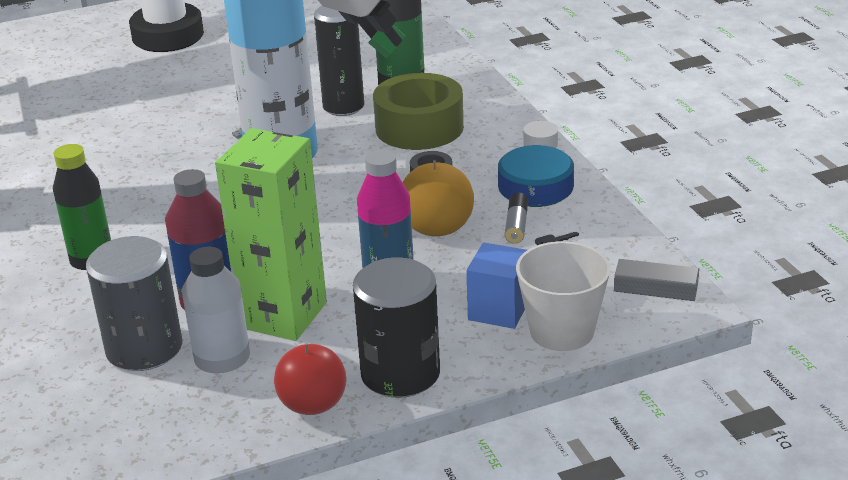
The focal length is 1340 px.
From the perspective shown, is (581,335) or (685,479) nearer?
(581,335)

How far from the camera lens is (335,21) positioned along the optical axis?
159.8cm

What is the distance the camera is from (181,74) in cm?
179.1

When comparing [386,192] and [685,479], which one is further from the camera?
[685,479]

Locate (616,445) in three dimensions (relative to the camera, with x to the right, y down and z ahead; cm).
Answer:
(29.7, 31.7, 206.1)

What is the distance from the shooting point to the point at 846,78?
3039 millimetres

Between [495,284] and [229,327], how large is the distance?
0.833ft

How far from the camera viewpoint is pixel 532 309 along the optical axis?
124.4 cm

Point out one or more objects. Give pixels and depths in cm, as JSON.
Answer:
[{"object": "bottle", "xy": [384, 210], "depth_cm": 128.6}, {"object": "block", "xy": [656, 279], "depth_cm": 131.7}]

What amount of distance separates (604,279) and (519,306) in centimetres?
10.5

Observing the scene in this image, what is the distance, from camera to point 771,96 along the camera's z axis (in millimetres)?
2983

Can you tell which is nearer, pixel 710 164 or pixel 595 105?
pixel 710 164

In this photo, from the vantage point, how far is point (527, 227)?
144.4cm

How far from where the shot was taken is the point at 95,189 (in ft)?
4.510

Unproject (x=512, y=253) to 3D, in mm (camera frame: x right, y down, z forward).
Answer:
(86, 13, 1298)

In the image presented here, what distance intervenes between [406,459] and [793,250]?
2.912ft

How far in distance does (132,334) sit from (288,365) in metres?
0.164

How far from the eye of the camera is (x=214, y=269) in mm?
1210
